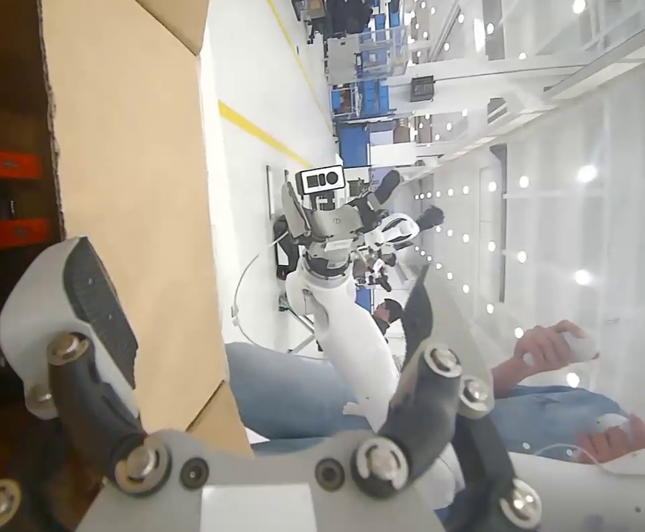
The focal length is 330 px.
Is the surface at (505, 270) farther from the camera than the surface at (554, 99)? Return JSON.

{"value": true}

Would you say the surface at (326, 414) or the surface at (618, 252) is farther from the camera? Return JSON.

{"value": "surface at (618, 252)"}

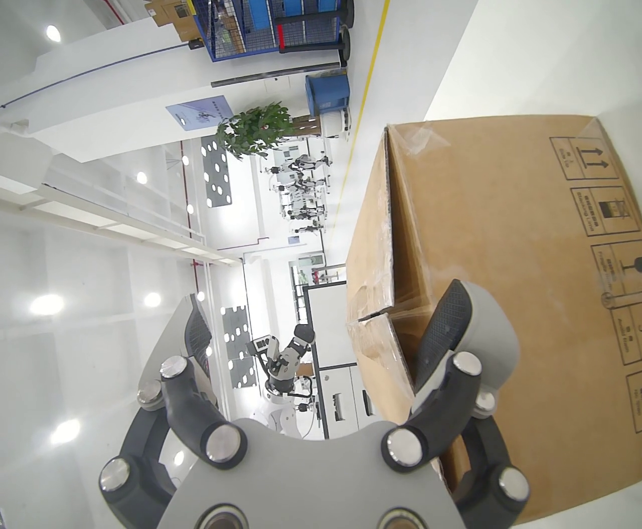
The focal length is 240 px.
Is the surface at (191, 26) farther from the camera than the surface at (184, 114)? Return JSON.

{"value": false}

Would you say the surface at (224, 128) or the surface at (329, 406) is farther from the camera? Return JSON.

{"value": "surface at (224, 128)"}

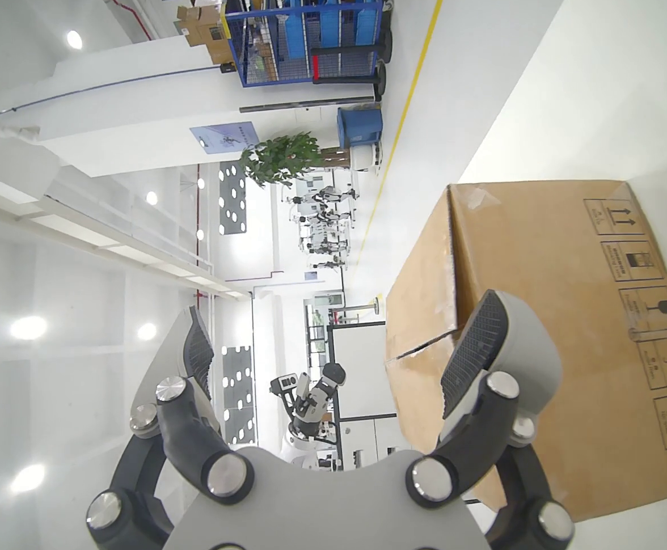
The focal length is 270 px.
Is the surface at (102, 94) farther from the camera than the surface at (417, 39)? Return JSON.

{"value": true}

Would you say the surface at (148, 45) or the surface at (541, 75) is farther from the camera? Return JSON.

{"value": "surface at (148, 45)"}

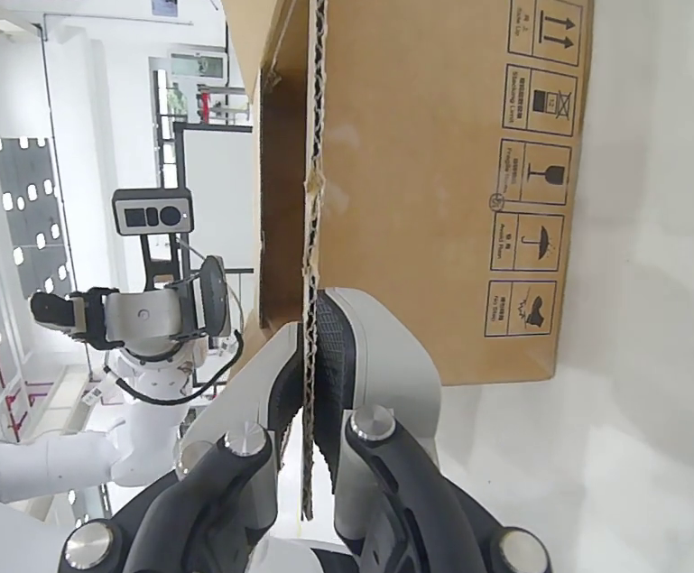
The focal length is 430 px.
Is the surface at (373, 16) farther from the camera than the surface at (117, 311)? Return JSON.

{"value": false}

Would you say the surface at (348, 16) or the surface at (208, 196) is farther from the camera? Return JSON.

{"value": "surface at (208, 196)"}

